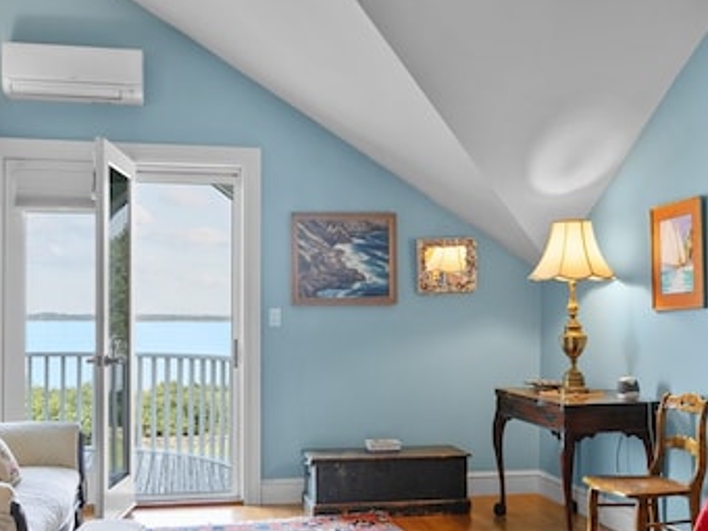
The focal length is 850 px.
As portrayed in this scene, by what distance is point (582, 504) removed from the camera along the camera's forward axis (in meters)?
4.78

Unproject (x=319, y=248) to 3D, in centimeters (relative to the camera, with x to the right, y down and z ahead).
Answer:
(-21, -10, 525)

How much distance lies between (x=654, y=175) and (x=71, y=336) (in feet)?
12.0

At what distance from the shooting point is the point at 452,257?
5368 millimetres

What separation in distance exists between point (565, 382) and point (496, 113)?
1.46 metres

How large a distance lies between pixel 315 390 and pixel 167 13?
2.40 m

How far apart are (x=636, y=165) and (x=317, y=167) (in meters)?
1.90

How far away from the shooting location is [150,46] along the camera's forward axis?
5.16 meters

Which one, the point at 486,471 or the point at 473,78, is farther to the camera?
the point at 486,471

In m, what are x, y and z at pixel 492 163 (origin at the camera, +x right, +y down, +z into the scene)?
(0.73, -0.53, 4.52)

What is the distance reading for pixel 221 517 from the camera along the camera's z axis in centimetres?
472

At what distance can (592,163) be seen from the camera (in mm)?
4527

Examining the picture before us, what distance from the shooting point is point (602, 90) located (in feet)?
13.6

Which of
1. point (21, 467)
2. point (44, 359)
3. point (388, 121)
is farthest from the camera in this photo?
point (44, 359)

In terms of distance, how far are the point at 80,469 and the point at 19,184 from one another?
74.7 inches

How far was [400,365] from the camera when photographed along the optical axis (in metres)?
5.32

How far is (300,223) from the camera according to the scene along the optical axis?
524 cm

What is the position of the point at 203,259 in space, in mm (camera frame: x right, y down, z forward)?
(-1075, -40, 6032)

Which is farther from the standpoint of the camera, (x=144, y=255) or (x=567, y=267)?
(x=144, y=255)

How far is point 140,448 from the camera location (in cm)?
582

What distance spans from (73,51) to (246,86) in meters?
1.01

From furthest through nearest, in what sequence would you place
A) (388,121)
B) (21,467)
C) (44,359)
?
(44,359)
(388,121)
(21,467)
